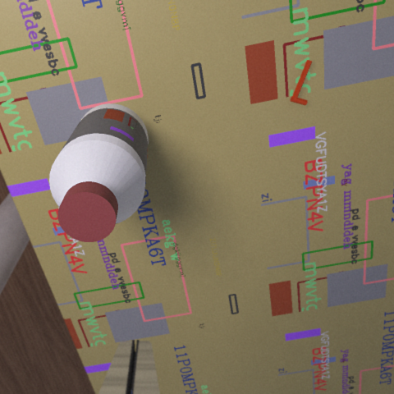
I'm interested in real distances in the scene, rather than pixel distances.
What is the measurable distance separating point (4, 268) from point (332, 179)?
1.855 feet

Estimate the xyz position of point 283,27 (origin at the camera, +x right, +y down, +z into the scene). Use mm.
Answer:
(63, -124, 290)

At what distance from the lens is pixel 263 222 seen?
364 mm

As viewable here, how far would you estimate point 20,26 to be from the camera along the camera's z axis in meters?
0.27

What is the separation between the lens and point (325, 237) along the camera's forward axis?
37.8 cm

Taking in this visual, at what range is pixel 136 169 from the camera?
229 mm

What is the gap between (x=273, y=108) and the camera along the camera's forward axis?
0.32 m

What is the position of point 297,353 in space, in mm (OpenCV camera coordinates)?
(113, 176, 446)

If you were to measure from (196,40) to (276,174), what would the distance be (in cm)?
13.1

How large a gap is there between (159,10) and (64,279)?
25.6 centimetres

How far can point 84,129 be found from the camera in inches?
9.66

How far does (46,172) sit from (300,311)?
0.29m

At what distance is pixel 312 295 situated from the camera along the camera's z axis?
409 mm

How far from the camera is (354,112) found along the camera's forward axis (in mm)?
325

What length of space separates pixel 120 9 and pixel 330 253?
11.25 inches

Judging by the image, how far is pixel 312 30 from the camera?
0.961ft

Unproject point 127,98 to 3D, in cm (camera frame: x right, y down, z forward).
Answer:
(-5.4, -7.7, 30.2)
